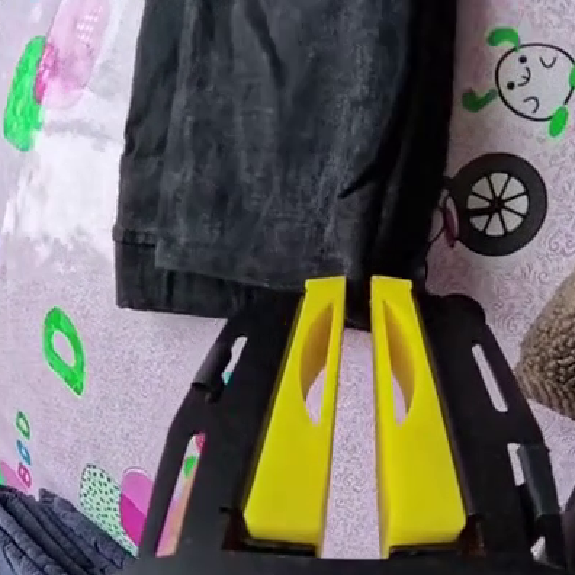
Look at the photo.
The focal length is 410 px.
Of point x=507, y=10 and point x=177, y=379, the camera is farther from point x=177, y=379.
The distance between the lens and point x=6, y=465 is 0.594 m.
In this image, the depth of point x=463, y=41 is roughly 0.192 m.
Point x=193, y=137 appears at a camera distance of 0.246 m.
The camera is separated from point x=140, y=446 by 0.372 m.
In camera coordinates, point x=185, y=179 has a depth of 0.249 m.
